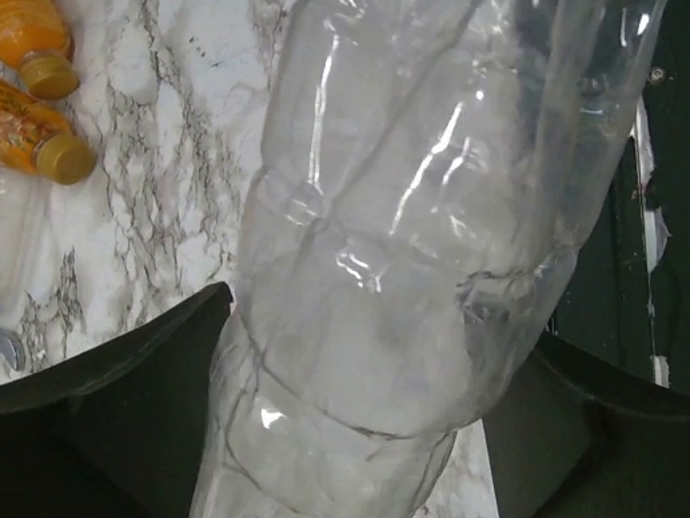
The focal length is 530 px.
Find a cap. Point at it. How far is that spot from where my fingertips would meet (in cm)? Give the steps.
Where the fingertips would meet: pixel (349, 300), depth ~ 14.9 cm
Cap: pixel (64, 159), depth ~ 42.1 cm
Forward = object depth - fingertip depth = 42.1 - 14.9 = 27.2 cm
Right of the fingertips ~ -24.3 cm
Down from the fingertips ~ -7.9 cm
Distance = sqrt(forward**2 + right**2 + down**2) = sqrt(27.2**2 + (-24.3)**2 + (-7.9)**2) = 37.3 cm
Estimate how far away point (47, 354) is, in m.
0.437
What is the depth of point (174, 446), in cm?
10.6
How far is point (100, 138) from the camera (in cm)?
45.8
